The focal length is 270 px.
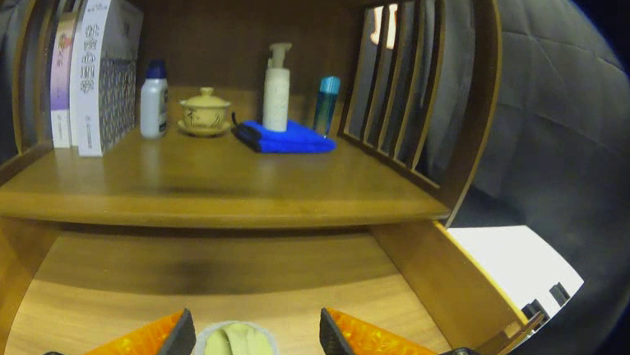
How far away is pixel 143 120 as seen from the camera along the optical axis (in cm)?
31.4

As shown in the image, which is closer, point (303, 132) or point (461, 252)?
point (461, 252)

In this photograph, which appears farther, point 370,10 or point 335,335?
point 370,10

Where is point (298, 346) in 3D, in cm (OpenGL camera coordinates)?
(-0.6, -17.7, -20.3)

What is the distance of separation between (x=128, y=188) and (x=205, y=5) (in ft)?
1.388

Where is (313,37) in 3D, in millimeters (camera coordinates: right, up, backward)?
(15, 326, -482)

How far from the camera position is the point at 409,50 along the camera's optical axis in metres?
0.397

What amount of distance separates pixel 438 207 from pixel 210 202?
0.265 meters

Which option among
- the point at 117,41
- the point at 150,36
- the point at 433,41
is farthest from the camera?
the point at 150,36

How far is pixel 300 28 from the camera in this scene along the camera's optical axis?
46.4 cm

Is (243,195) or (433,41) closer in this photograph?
(243,195)

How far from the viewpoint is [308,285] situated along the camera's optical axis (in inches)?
11.25

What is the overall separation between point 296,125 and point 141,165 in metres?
0.303

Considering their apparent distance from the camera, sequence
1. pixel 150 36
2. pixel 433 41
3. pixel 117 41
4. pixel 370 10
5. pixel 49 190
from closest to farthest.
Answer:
pixel 49 190 → pixel 117 41 → pixel 433 41 → pixel 150 36 → pixel 370 10

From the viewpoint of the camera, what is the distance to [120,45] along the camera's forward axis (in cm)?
25.1

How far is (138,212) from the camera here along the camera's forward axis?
0.571ft

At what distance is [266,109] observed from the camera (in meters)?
0.436

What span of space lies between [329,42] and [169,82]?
1.083 ft

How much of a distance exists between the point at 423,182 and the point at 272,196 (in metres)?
0.227

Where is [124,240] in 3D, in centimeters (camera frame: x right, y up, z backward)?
(-23.5, -8.9, -26.7)

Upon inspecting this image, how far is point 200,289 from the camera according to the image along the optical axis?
0.238 m

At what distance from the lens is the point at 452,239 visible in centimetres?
28.4

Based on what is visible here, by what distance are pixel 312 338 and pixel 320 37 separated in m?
0.572
